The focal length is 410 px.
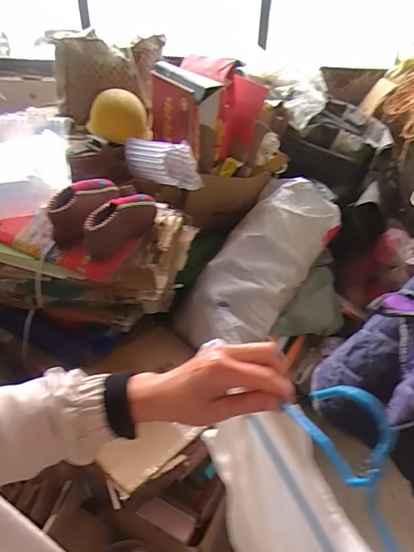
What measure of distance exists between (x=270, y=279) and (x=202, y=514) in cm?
72.2

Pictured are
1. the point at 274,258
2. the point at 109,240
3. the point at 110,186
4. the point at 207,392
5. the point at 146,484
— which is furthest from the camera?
the point at 274,258

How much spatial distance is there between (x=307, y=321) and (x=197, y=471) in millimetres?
675

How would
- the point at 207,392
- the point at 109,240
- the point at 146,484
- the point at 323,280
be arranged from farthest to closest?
1. the point at 323,280
2. the point at 109,240
3. the point at 146,484
4. the point at 207,392

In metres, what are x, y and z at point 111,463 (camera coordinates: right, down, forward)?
(-0.233, 0.460, 1.000)

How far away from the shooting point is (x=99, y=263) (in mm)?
1156

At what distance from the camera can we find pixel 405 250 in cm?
154.9

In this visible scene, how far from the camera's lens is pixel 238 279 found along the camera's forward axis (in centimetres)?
133.7

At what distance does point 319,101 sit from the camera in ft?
5.564

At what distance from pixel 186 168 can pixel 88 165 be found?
34.6 centimetres

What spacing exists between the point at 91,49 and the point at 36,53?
35.9 centimetres

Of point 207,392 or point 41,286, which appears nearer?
point 207,392

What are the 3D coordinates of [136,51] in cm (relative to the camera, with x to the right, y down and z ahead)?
(-25.1, -79.7, 144.7)

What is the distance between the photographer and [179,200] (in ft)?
4.524

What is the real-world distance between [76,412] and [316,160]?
1478 millimetres

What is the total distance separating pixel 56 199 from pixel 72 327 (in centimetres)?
48.1

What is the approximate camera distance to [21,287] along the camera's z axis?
1.234 meters

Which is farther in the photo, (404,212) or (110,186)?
(404,212)

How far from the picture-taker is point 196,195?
1.370 m

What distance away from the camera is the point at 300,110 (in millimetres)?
1666

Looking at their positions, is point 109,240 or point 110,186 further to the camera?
point 110,186

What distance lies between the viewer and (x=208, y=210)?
1.505m

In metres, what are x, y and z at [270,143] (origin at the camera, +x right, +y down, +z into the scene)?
(0.230, -0.478, 1.471)
